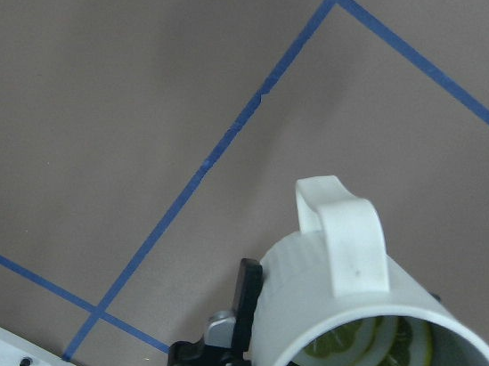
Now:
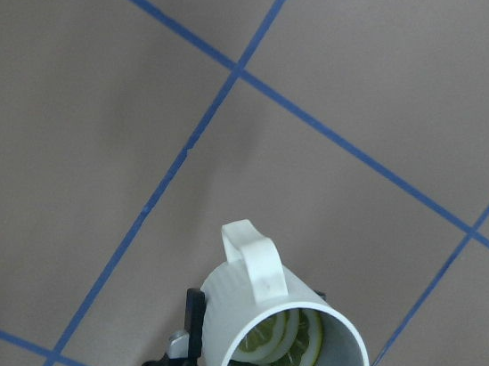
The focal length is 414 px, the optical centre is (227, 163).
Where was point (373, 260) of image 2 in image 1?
[483, 253]
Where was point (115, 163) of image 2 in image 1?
[174, 105]
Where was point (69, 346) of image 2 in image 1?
[114, 304]
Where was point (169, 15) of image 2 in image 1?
out of view
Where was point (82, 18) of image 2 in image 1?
out of view
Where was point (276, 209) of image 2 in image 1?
[366, 178]
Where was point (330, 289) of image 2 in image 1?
[422, 282]
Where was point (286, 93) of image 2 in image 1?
[398, 28]
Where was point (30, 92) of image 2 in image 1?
[80, 11]
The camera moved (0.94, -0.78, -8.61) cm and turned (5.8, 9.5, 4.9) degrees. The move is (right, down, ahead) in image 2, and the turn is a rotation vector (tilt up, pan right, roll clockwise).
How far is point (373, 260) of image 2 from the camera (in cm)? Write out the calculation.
In image 1: (483, 253)
Lens distortion: small
Without the rotation = (483, 253) rotated by (-5.8, -9.5, -4.9) degrees = (409, 270)
Parallax in x = 409 - 373 = 36 px
Pixels from centre = 409 - 227 = 182 px
Depth = (focal length * move right - pixels from centre * move ahead) / parallax = (414 * 0.94 - 182 * (-8.61)) / 36 = (389.16 - (-1567.02)) / 36 = 1956.18 / 36 = 54.3 cm
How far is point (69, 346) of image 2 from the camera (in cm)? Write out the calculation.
In image 1: (114, 304)
Lens distortion: small
Without the rotation = (114, 304) rotated by (-5.8, -9.5, -4.9) degrees = (45, 377)
Parallax in y = 377 - 346 = 31 px
Pixels from centre = 377 - 163 = 214 px
Depth = (focal length * move down - pixels from centre * move ahead) / parallax = (414 * (-0.78) - 214 * (-8.61)) / 31 = (-322.92 - (-1842.54)) / 31 = 1519.62 / 31 = 49.0 cm
